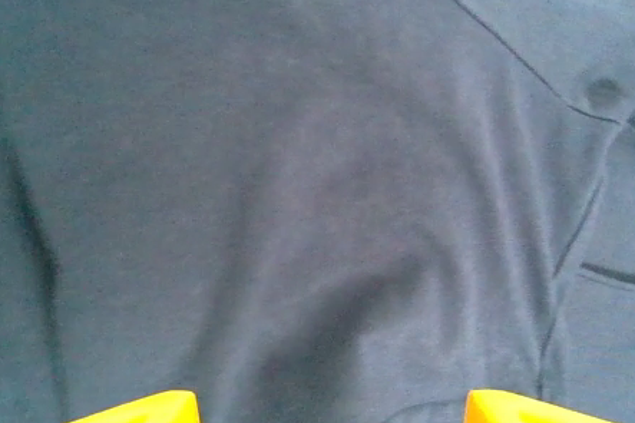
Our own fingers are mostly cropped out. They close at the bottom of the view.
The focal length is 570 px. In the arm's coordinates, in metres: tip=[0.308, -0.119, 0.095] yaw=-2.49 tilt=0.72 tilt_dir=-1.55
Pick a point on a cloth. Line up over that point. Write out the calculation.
Cloth: pixel (295, 142)
Going straight down, the gripper lands at: (207, 360)
Error right in the image ~ 0.026 m
Error up in the image ~ 0.065 m
Image right, in the arm's axes = (cos(yaw), sin(yaw)) = (cos(-2.49), sin(-2.49)) = (-0.795, -0.606)
Image up, in the arm's axes = (-sin(yaw), cos(yaw)) = (0.606, -0.795)
Move = error right * image right + error up * image up = 0.026 * (-0.795, -0.606) + 0.065 * (0.606, -0.795) = (0.019, -0.067) m
Target = tip + move = (0.308, -0.119) + (0.019, -0.067) = (0.327, -0.186) m
Distance to move = sqrt(0.019**2 + (-0.067)**2) = 0.070 m
Lined up before the move (within 0.02 m)? 0.070 >= 0.02, so no
